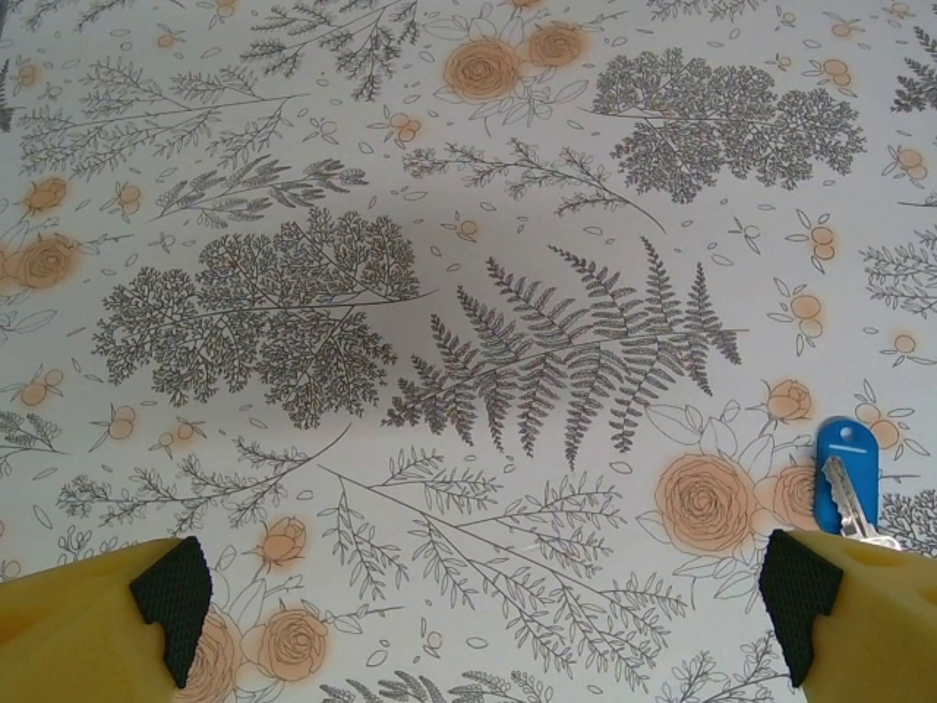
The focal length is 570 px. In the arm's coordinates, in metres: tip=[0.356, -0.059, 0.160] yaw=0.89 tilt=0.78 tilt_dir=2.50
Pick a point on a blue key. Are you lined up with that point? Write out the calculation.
Blue key: pixel (845, 459)
Spot straight below the gripper: (497, 553)
Error right in the picture ≈ 0.141 m
Error up in the picture ≈ 0.034 m
Picture right, in the arm's axes = (cos(yaw), sin(yaw)) = (cos(0.89), sin(0.89)) = (0.629, 0.777)
Picture up, in the arm's axes = (-sin(yaw), cos(yaw)) = (-0.777, 0.629)
Move = error right × picture right + error up × picture up = 0.141 × (0.629, 0.777) + 0.034 × (-0.777, 0.629) = (0.062, 0.131) m
Target = tip + move = (0.356, -0.059) + (0.062, 0.131) = (0.418, 0.072) m
Length of the move = √(0.062² + 0.131²) = 0.145 m
Lined up (within 0.02 m)? 0.145 ≥ 0.02, so no
